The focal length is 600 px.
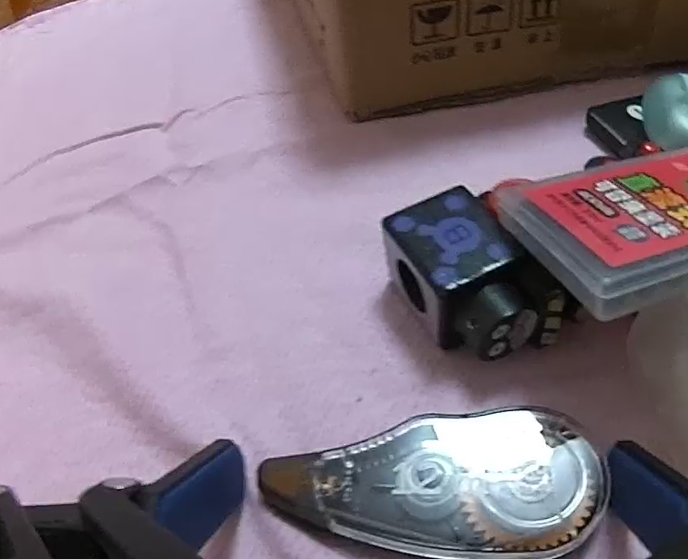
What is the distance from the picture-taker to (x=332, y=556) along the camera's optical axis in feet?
0.449

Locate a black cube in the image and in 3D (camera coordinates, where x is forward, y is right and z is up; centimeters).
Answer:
[446, 265], at (15.9, 2.7, 0.4)

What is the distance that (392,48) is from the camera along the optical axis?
225 millimetres

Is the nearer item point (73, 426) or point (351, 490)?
point (351, 490)

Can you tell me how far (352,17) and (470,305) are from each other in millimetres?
122

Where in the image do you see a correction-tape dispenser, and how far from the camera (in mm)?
[441,493], 135 mm

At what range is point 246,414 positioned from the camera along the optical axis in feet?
0.544

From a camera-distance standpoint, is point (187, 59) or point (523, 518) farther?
point (187, 59)

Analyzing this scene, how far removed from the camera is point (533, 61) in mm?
245

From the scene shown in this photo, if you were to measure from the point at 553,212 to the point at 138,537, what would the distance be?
0.120 m

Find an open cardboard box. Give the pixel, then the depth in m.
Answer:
[514,0], 0.220 m

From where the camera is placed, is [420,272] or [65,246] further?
[65,246]

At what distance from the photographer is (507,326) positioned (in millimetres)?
154

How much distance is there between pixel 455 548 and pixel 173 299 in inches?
4.76

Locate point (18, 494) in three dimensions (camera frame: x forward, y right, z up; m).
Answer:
(0.154, -0.101, -0.063)

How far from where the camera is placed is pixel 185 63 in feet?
1.000

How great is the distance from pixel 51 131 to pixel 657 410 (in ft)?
0.974

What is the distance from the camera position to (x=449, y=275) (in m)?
0.157

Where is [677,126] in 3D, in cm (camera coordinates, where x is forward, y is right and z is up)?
(19.2, 12.2, 5.9)

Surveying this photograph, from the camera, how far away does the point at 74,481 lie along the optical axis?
0.511 ft
